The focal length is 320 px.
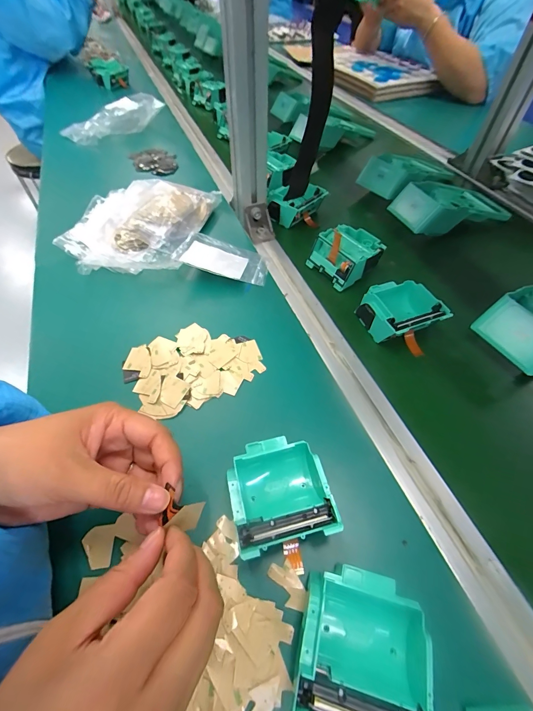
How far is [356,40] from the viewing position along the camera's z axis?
108.8cm

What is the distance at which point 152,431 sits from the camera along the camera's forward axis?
218mm

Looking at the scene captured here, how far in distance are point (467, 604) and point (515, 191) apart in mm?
637

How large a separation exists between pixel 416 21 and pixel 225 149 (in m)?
0.589

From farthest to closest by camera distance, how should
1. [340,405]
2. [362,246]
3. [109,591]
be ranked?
1. [362,246]
2. [340,405]
3. [109,591]

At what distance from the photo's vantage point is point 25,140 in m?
1.156

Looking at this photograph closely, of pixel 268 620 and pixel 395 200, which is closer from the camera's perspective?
pixel 268 620

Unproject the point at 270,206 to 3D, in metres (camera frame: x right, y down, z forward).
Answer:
(0.007, -0.233, 0.505)

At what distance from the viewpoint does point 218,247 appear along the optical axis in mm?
452

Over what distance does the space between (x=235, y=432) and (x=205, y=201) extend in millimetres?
377

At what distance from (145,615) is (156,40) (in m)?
1.652

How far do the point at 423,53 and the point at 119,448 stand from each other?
1199mm

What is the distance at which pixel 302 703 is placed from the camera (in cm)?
17.7

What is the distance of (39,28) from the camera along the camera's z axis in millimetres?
938

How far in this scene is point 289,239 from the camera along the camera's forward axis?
0.515 metres

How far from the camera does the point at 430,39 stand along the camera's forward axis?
2.704ft

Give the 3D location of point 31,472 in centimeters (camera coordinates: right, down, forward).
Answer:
(-13.1, 6.5, 18.0)

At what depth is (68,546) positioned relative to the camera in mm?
249

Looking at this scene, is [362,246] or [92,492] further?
[362,246]

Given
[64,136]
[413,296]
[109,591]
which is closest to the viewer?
[109,591]

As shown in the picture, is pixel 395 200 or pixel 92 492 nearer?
pixel 92 492

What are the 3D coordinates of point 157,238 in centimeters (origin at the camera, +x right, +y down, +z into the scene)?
(-15.6, -16.9, 46.7)

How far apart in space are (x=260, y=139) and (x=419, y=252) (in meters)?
0.271
